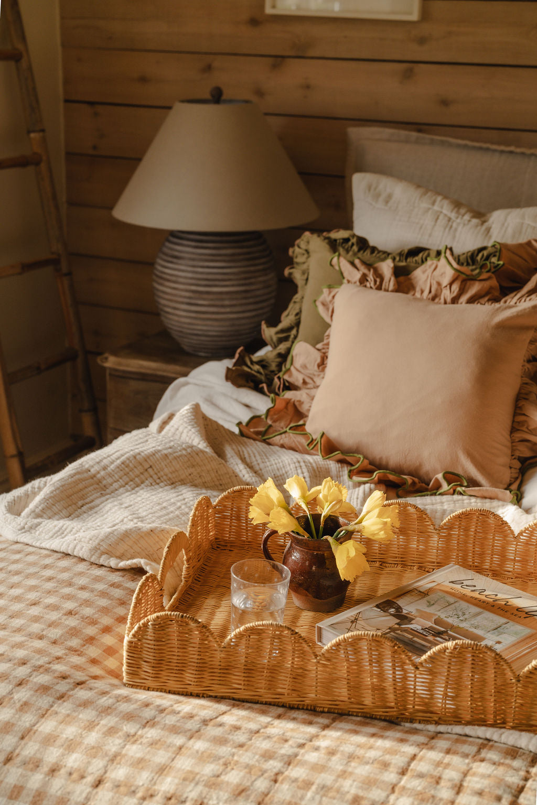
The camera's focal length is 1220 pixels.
How long would a straight line from the drinking glass at (258, 591) to the green ruffled pillow at (310, 290) be? Reply in plain English. -> The Euclidean distance from the drinking glass at (258, 591) to the green ruffled pillow at (310, 290) measures 0.85 metres.
What's the straight distance from the conical lamp shade at (215, 175) over to pixel (288, 194)? Reply in plain English. -> Straight-line distance, the conical lamp shade at (215, 175) to pixel (288, 194): 0.17 metres.
How far from the camera would you say the drinking glass is? Reply in plain English. -> The camera is separated from the drinking glass by 1.62 metres.
Can you tell me whether the table lamp or the terracotta pitcher is closer to the camera? Reply in plain English. -> Of the table lamp and the terracotta pitcher, nearest the camera position is the terracotta pitcher.
